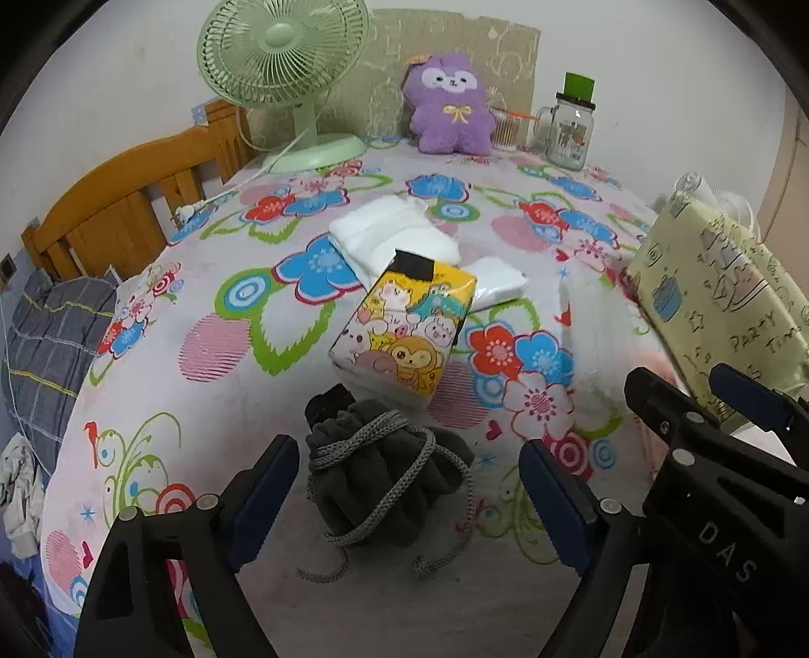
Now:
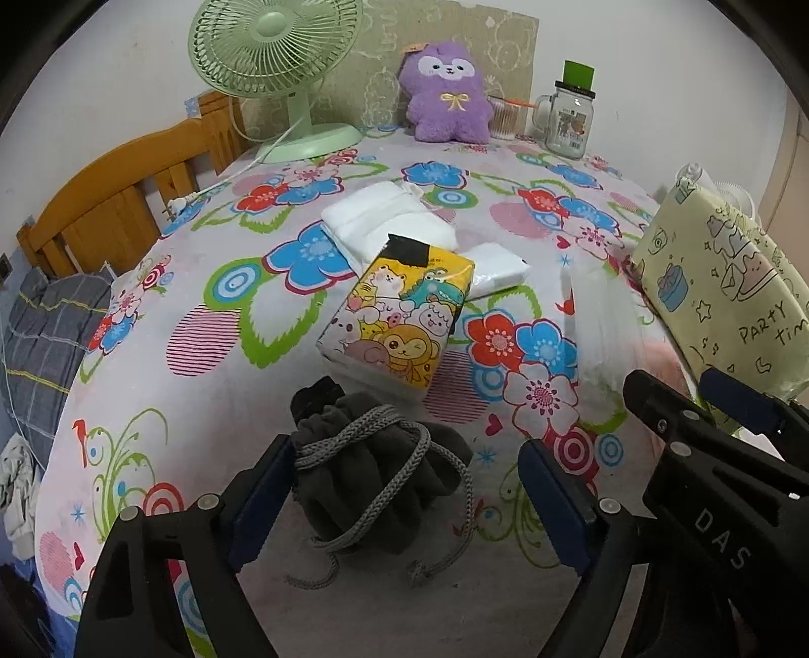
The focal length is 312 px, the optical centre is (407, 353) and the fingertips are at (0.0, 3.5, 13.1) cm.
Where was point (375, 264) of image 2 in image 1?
[383, 278]
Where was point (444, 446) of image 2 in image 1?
[448, 448]
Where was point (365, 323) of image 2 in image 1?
[374, 334]
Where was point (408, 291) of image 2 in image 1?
[415, 305]
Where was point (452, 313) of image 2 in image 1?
[456, 325]
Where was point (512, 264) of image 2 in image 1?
[513, 278]
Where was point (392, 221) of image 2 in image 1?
[398, 236]
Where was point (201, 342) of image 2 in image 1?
[214, 350]
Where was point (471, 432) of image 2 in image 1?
[472, 436]
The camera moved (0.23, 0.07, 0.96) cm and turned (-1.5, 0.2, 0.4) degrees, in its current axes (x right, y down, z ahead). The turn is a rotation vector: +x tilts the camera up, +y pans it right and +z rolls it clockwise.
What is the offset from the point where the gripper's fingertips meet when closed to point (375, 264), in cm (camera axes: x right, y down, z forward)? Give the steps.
Match in image 1: (383, 278)
Lens distortion: small
With the camera's turn undone = (383, 278) rotated by (1.5, -0.2, -0.4) degrees = (381, 269)
Parallax in x = 381 − 375 = 6 px, too small to triangulate
Depth ≈ 14.8 cm
Right of the camera ≈ -1.6 cm
Down from the camera ≈ -4.4 cm
Offset = (right, down, depth) − fingertips = (-1.6, -4.4, 14.8) − (0.0, 3.5, 13.1) = (-1.6, -7.9, 1.7) cm
Would closing now pinch that exact spot? no
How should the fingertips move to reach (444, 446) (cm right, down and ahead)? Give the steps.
Match in image 1: (448, 448)
Lens distortion: small
With the camera's turn undone = (448, 448) rotated by (1.5, -0.2, -0.4) degrees = (447, 439)
Parallax in y = 439 − 446 = -7 px, too small to triangulate
Depth ≈ 10.6 cm
Right of the camera = (x − centre x) × depth / focal length = (444 − 407) × 10.6 / 312 = 1.3 cm
Down from the camera = (y − centre y) × depth / focal length = (446 − 353) × 10.6 / 312 = 3.2 cm
Offset = (right, down, depth) − fingertips = (1.3, 3.2, 10.6) − (0.0, 3.5, 13.1) = (1.3, -0.3, -2.5) cm
Would closing now pinch that exact spot? yes
